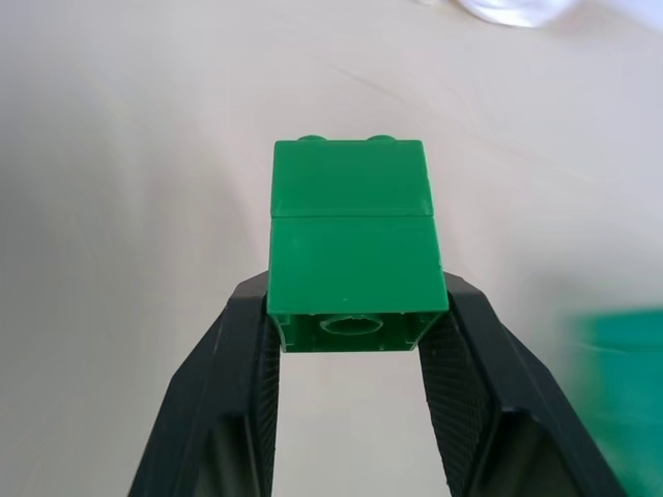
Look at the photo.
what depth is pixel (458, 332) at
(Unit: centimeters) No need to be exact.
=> Approximately 7 cm
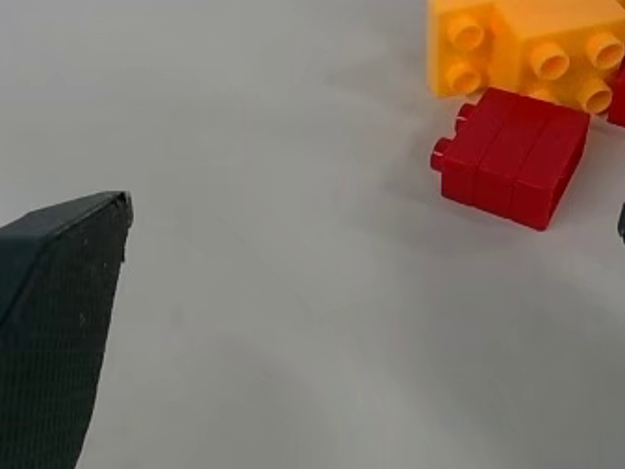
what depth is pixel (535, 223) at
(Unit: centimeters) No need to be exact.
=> Approximately 17 cm
